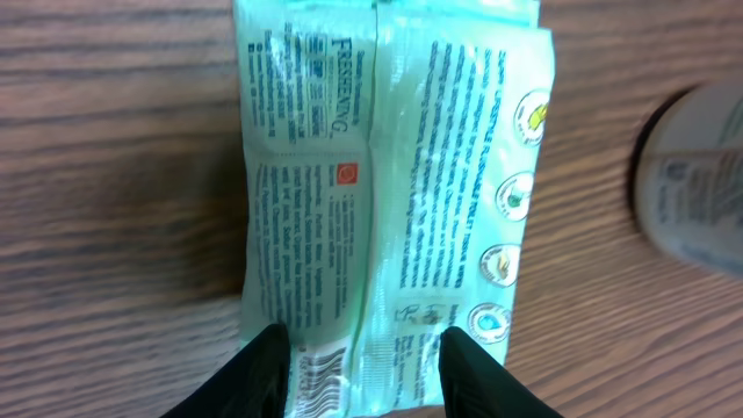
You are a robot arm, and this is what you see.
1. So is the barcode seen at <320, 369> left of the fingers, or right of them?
Left.
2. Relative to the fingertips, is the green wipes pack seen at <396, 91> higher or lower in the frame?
Higher.
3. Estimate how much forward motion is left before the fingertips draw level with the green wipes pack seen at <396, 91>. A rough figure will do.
1 in.
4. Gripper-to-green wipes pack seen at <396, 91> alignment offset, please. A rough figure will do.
Right: 0 in / up: 2 in.
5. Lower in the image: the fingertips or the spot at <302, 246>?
The fingertips.
